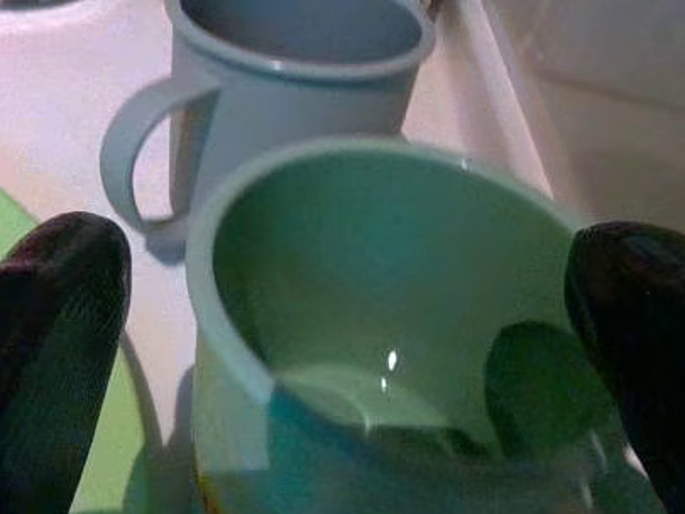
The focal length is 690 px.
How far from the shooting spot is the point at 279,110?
0.18m

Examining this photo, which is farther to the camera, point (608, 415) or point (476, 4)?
point (476, 4)

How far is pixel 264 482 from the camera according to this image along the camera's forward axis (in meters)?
0.11

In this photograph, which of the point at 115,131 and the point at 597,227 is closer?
the point at 597,227

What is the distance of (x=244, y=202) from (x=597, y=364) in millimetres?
69

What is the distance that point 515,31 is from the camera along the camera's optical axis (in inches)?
11.71

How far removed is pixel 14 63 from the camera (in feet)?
0.98

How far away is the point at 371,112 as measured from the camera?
0.632ft

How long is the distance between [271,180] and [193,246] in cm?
2.8

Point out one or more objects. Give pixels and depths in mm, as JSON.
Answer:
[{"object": "grey mug", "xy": [290, 73], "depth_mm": 176}]

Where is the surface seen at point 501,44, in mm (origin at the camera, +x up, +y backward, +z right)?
(98, -313, 73)

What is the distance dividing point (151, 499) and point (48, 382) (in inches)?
3.66

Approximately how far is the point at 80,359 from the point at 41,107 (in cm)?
23.1

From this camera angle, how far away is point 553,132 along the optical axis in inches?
9.57

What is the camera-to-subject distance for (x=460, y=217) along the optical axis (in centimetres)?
15.5

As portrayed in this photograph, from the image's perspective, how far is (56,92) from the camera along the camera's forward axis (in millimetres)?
287

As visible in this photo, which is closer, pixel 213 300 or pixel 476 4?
pixel 213 300

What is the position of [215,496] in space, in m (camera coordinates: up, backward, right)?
(-0.045, -0.132, -0.024)
